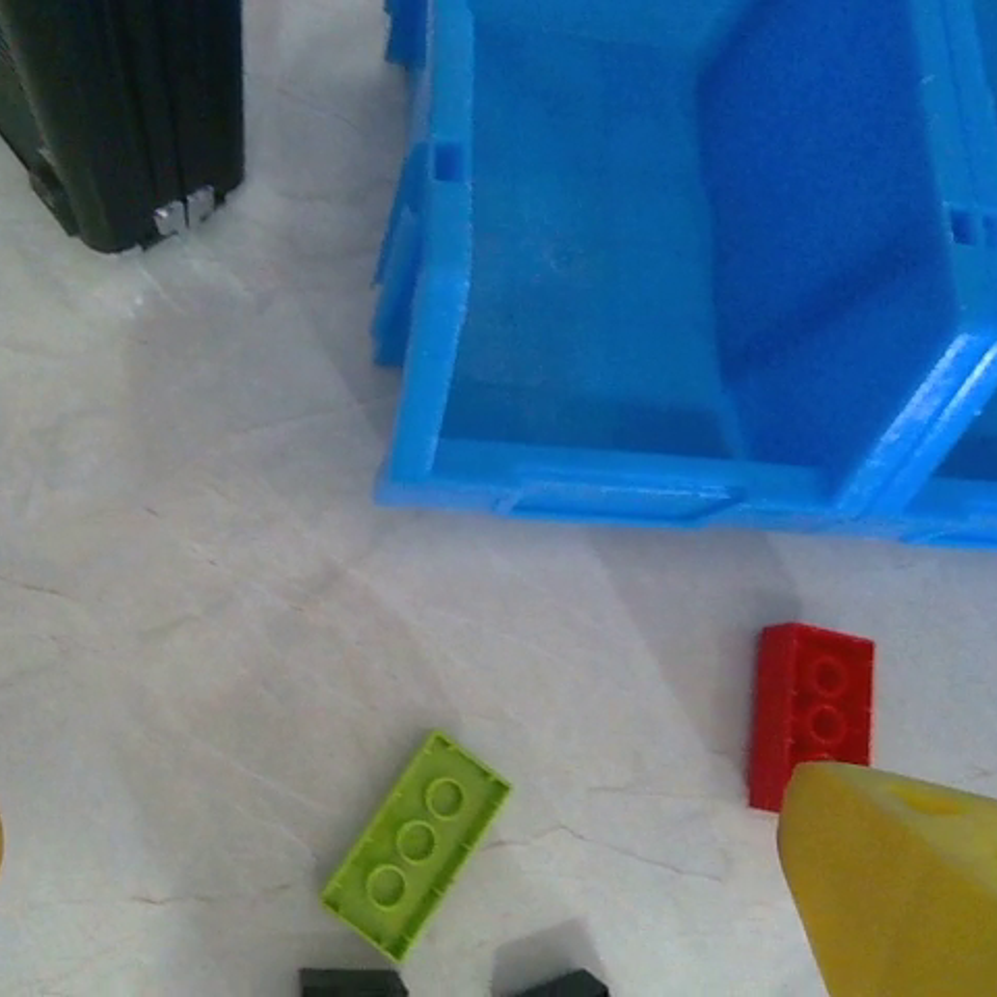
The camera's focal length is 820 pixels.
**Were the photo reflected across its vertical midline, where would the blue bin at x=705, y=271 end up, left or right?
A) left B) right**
A) left

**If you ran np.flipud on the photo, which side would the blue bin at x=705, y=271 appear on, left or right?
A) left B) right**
B) right

